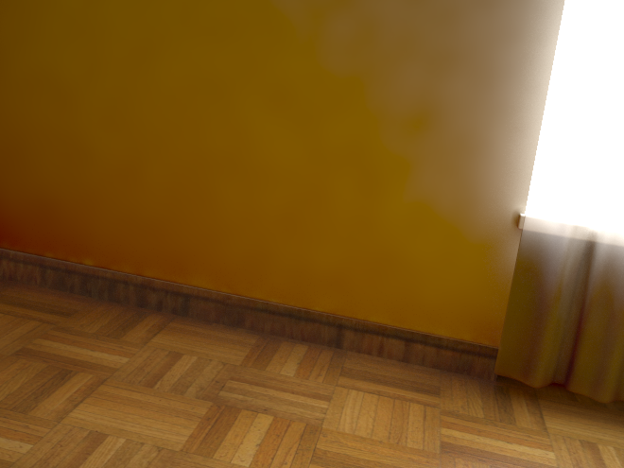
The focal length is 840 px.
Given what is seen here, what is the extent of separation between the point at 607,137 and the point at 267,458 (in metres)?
1.19

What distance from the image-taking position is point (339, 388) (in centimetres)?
217

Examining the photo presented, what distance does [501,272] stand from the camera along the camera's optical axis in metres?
2.36

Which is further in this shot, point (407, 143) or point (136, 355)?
point (407, 143)

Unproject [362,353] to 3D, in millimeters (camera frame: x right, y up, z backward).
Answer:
(144, -341, -2452)

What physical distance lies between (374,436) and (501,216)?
2.45 feet

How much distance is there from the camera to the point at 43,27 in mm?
2425

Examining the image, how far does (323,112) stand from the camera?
2.35m

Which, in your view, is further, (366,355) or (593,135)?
(366,355)

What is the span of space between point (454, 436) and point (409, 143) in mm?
792

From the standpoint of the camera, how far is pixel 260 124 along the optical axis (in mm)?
2381

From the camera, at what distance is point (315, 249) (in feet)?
7.95

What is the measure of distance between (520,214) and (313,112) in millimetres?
629

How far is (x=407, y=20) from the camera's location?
2269 mm

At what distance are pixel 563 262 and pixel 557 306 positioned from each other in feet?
0.39

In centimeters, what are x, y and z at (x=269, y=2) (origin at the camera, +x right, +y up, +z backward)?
(-12, 65, -231)

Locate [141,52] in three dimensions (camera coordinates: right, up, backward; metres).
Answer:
(-0.50, 0.53, -2.40)

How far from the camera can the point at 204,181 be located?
2.44m

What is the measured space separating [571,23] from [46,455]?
5.25 feet

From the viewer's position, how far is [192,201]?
2.45m

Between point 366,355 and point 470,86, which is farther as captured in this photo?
point 366,355
